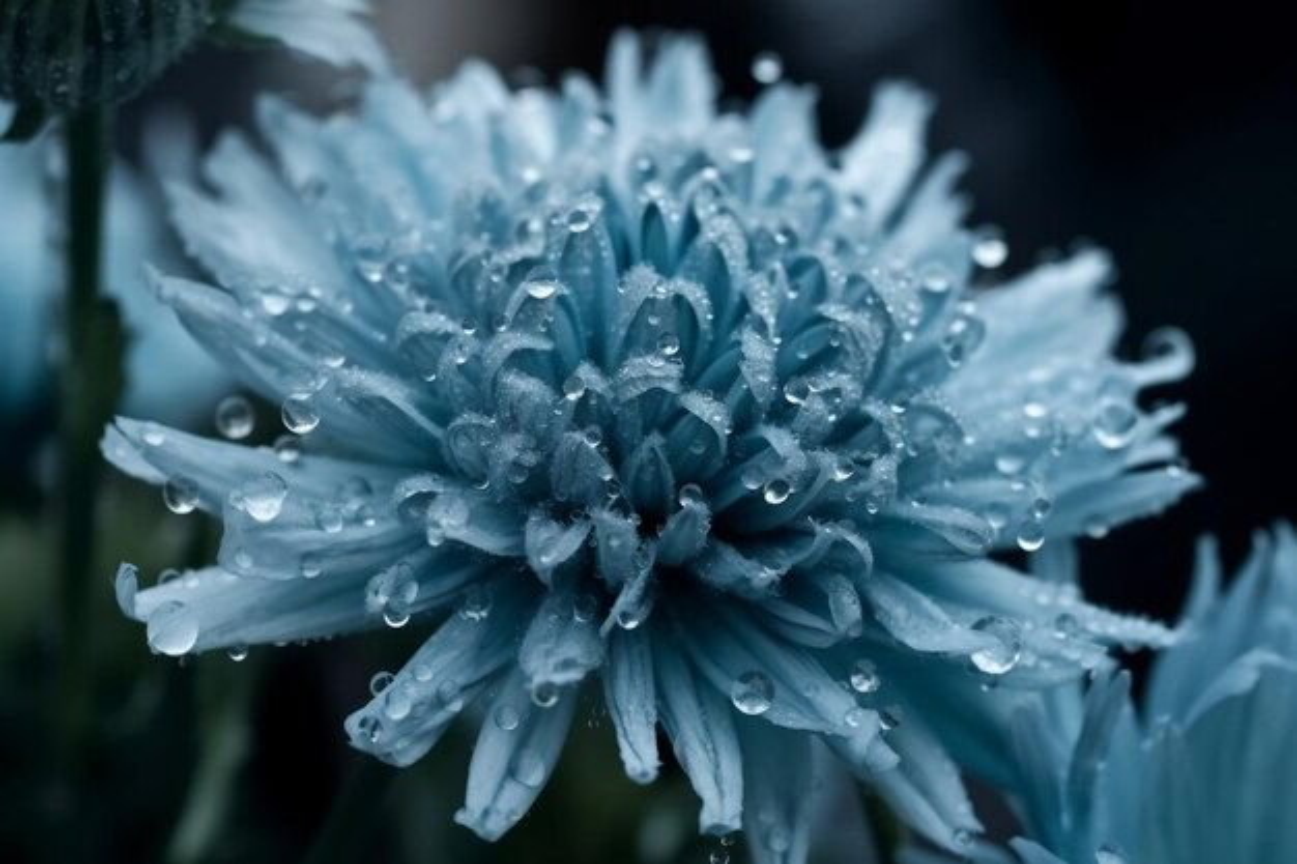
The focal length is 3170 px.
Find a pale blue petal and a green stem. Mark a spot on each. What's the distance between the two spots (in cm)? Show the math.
Pale blue petal: at (512, 757), depth ≈ 17.3 cm
Green stem: at (81, 407), depth ≈ 19.6 cm
Difference in the image plane ≈ 3.4 cm
Depth difference = 19.6 − 17.3 = 2.3 cm
Total distance = √(difference in the image plane² + depth difference²) = √(3.4² + 2.3²) = 4.1 cm
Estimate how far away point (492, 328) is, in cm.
18.6
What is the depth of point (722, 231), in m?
0.189
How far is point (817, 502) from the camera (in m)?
0.183
